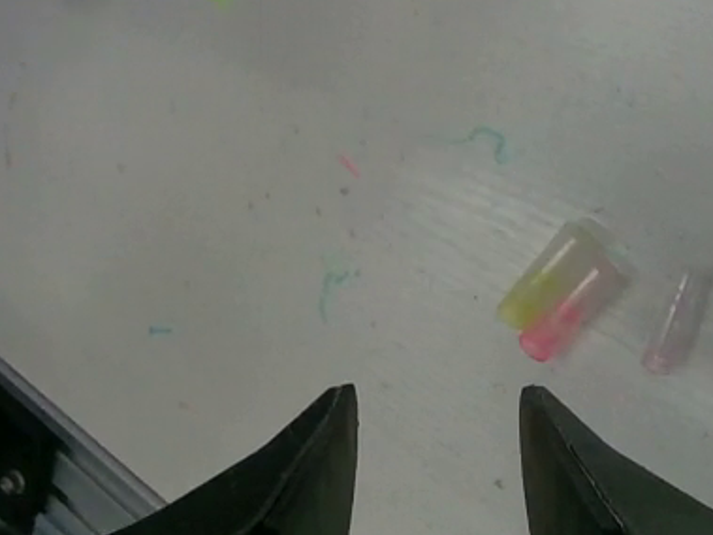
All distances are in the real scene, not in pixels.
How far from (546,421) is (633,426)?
0.135m

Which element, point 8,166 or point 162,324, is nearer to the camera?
point 162,324

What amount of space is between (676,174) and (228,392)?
0.218m

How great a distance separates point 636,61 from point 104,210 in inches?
10.58

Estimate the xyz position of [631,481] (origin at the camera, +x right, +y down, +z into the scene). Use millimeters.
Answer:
(34, 26, 88)

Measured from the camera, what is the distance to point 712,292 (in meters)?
0.209

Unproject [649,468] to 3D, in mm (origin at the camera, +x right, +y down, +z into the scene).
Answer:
(94, 64, 228)

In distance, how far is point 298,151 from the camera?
0.981ft

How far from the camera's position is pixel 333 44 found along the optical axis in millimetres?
281

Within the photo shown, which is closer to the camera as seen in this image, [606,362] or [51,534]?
[606,362]

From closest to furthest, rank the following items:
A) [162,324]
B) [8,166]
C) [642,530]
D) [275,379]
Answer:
[642,530], [275,379], [162,324], [8,166]

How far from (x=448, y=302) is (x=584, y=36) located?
10.2 centimetres

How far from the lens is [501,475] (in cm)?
26.2

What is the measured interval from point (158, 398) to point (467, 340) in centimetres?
17.9

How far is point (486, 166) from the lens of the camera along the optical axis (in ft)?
0.817

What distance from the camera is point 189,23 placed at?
326mm

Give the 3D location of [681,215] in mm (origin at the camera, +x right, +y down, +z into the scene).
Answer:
(97, -15, 211)

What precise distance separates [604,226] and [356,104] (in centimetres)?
10.5

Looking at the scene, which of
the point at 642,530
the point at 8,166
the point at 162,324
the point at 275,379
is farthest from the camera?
the point at 8,166

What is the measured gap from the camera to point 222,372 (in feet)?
1.129

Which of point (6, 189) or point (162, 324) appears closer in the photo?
point (162, 324)

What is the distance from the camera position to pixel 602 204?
226 millimetres

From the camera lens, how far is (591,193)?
8.95 inches
